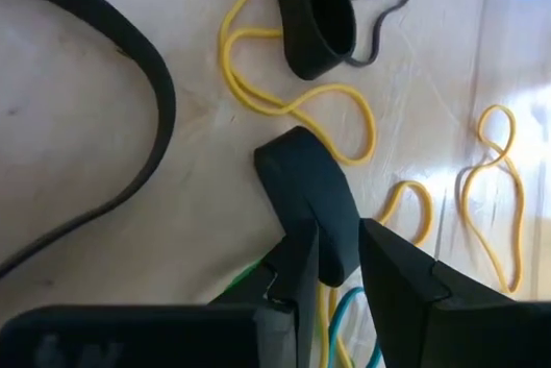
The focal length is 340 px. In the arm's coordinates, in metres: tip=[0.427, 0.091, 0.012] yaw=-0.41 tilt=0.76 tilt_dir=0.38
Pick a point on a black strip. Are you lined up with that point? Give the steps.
Black strip: pixel (115, 27)
Where the gripper would land if it went straight down: (336, 236)
Error right in the picture ≈ -0.068 m
Error up in the picture ≈ 0.056 m
Picture right, in the arm's axes = (cos(yaw), sin(yaw)) = (cos(-0.41), sin(-0.41)) = (0.917, -0.399)
Picture up, in the arm's axes = (-sin(yaw), cos(yaw)) = (0.399, 0.917)
Move = error right · picture right + error up · picture up = -0.068 · (0.917, -0.399) + 0.056 · (0.399, 0.917) = (-0.040, 0.078) m
Target = tip + move = (0.427, 0.091) + (-0.040, 0.078) = (0.387, 0.169) m
Length of the move = √((-0.040)² + 0.078²) = 0.088 m
Lined up (within 0.02 m)? 0.088 ≥ 0.02, so no
